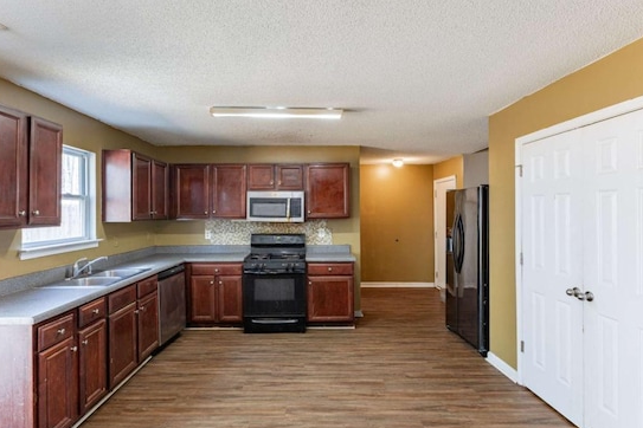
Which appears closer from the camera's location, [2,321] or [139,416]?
[2,321]

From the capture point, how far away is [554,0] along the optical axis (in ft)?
5.83

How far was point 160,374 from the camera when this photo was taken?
347 cm

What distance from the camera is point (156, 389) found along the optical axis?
3.17 metres

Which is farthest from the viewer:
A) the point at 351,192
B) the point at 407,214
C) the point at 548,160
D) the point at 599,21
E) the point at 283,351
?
the point at 407,214

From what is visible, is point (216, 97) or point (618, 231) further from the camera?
point (216, 97)

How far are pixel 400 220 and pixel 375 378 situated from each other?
4464 mm

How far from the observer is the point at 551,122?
2.93 metres

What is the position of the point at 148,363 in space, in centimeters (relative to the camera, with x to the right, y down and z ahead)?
(-169, 146, 371)

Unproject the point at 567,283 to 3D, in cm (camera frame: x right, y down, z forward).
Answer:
(172, 49, 276)

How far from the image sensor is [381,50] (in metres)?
2.28

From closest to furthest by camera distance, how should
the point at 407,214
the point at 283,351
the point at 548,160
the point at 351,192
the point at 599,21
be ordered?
1. the point at 599,21
2. the point at 548,160
3. the point at 283,351
4. the point at 351,192
5. the point at 407,214

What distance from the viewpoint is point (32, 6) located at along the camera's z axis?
1738mm

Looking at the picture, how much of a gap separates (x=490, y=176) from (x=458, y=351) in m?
1.84

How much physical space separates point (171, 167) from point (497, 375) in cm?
449

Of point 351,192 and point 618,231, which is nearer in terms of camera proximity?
point 618,231

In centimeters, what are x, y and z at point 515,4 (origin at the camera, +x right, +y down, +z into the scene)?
(89, -96, 180)

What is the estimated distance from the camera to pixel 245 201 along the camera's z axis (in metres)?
5.17

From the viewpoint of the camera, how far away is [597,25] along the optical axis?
202 cm

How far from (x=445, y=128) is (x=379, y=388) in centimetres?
281

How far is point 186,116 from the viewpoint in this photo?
3709mm

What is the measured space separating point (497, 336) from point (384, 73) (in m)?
2.67

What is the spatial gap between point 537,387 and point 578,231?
1328mm
